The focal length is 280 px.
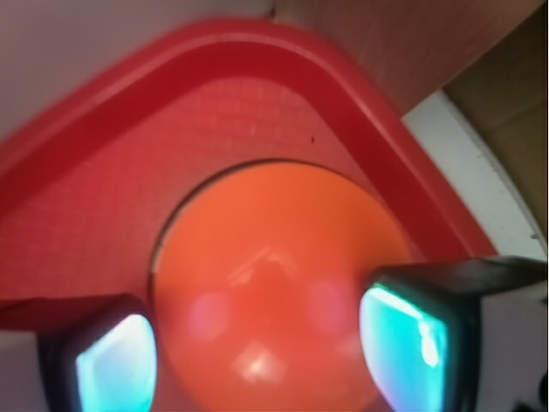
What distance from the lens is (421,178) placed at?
0.10 meters

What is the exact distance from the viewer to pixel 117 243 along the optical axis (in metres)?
0.11

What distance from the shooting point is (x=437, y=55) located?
84mm

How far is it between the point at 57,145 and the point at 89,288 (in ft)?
0.19

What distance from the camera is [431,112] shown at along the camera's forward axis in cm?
13.4

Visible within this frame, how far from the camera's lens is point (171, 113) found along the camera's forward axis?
12.1cm

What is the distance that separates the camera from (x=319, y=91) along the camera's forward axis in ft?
0.39

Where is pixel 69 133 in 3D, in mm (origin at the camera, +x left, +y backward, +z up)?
(74, -106, 30)

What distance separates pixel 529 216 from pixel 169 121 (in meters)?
0.18

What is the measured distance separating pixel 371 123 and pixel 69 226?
0.13 metres

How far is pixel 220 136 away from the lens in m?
0.12

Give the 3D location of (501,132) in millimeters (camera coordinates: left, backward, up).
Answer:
(-111, -121, 36)

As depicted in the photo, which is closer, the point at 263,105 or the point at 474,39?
the point at 474,39

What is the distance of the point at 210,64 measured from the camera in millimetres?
119

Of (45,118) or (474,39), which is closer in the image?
(474,39)

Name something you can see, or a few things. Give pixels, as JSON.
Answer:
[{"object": "button", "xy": [274, 282]}]

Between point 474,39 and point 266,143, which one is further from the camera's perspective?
point 266,143

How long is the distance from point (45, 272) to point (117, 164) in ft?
0.17
